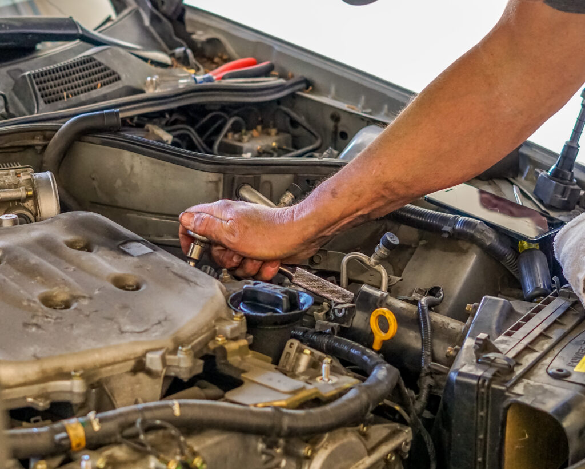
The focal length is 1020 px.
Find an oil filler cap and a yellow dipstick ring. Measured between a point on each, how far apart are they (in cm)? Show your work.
Oil filler cap: pixel (270, 303), depth ≈ 96.4 cm
Yellow dipstick ring: pixel (379, 330), depth ≈ 105.5 cm
Difference in the image plane ≈ 11.5 cm
Depth difference = 105.5 - 96.4 = 9.1 cm
Distance = √(difference in the image plane² + depth difference²) = √(11.5² + 9.1²) = 14.7 cm
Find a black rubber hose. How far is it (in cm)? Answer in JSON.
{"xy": [227, 410], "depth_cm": 82.5}
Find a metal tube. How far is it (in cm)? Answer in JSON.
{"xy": [367, 263], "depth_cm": 117.4}
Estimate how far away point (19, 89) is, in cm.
137.7
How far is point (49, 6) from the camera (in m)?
1.724
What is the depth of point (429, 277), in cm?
120.4
